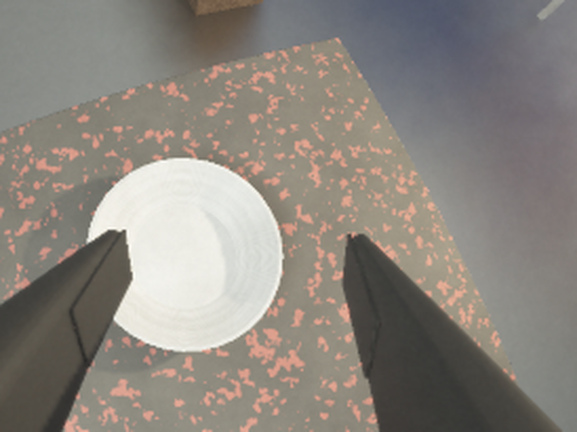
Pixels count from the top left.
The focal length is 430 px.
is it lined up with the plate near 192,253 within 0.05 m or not no
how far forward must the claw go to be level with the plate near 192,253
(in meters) about 0.192 m
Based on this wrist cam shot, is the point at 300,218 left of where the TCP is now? no
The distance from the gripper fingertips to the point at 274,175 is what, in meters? about 0.268 m
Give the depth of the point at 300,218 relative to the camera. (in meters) about 0.378 m
